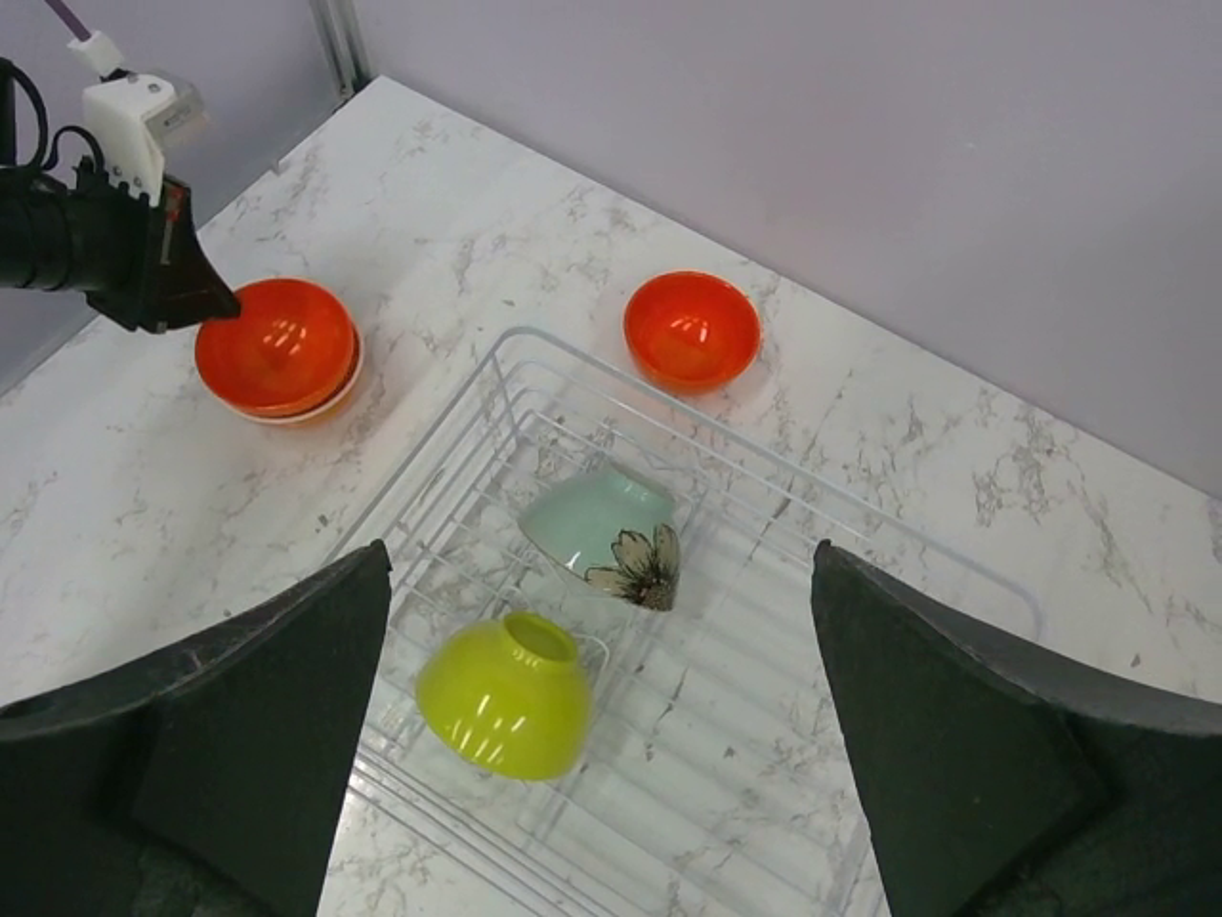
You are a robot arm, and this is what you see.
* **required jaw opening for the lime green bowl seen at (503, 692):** 0.093 m
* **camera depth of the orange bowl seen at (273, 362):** 0.613 m
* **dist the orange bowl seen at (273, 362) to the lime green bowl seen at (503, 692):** 0.360 m
